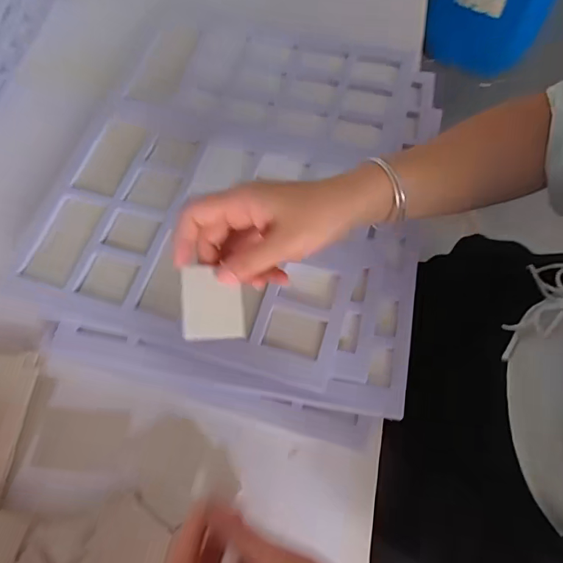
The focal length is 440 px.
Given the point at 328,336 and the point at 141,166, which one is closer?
the point at 328,336

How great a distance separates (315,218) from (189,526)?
209 millimetres

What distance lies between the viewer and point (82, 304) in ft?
1.46

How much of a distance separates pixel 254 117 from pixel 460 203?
28.1cm

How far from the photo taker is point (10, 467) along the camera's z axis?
41.0 cm

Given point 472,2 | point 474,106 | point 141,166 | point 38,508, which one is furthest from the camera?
point 474,106

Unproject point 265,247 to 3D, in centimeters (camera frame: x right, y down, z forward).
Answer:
(-1.1, -2.4, 31.2)

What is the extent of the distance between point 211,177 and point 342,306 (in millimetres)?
203

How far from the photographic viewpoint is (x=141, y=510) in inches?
15.49

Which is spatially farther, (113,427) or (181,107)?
(181,107)

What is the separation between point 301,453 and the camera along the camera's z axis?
41.8 cm

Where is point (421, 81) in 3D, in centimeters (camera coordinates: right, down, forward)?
(17.7, -25.2, 55.3)

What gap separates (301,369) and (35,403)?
0.27 metres

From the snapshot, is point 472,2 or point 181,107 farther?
point 472,2

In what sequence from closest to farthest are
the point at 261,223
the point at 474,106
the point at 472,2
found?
the point at 261,223, the point at 472,2, the point at 474,106

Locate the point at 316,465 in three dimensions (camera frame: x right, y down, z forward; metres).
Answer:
(0.033, 0.172, 0.410)

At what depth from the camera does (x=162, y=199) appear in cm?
48.0

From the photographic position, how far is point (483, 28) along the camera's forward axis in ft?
4.43

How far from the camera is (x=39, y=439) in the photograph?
16.85 inches

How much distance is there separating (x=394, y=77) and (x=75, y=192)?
0.40 m

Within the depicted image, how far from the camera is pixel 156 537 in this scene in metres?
0.38

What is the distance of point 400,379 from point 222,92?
0.40 meters

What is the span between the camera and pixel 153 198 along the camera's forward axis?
481mm
